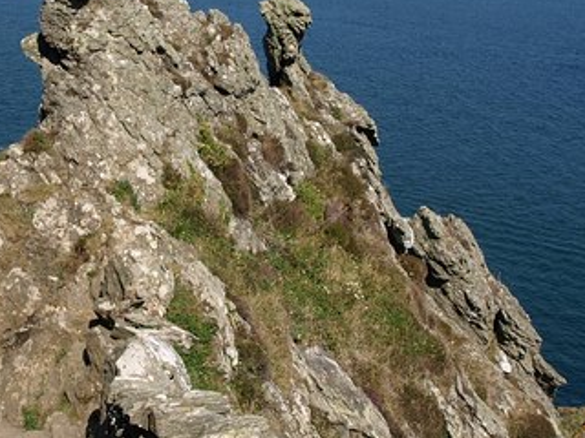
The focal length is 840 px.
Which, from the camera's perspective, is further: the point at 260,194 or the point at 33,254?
the point at 260,194

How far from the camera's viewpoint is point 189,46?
91.0 ft

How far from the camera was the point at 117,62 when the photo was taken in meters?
22.9

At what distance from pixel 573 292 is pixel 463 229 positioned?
26.8 metres

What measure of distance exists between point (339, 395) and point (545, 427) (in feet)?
33.1

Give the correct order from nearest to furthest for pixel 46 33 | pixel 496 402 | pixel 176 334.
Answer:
1. pixel 176 334
2. pixel 46 33
3. pixel 496 402

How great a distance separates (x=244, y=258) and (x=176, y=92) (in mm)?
5986

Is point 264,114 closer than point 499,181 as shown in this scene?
Yes

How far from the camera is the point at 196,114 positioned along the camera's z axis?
2533cm

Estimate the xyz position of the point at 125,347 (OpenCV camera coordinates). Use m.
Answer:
(-3.23, 2.48, 16.07)

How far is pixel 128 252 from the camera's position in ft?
59.1

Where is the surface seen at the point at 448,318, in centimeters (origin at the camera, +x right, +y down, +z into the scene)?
(527, 338, 2923)

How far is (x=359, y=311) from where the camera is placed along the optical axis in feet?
77.6

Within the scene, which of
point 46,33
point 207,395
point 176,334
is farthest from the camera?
point 46,33

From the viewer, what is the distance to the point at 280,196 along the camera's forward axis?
26.1 m

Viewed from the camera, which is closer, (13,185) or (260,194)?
(13,185)

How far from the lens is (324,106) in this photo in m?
34.0

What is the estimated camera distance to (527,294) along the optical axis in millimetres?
55405

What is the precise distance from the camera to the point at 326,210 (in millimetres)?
27283

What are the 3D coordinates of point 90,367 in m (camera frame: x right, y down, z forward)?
(-4.11, 3.03, 16.93)

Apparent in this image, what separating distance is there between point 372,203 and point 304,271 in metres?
5.86

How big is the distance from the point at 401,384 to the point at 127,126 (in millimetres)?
9957

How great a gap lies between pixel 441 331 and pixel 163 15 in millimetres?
13767
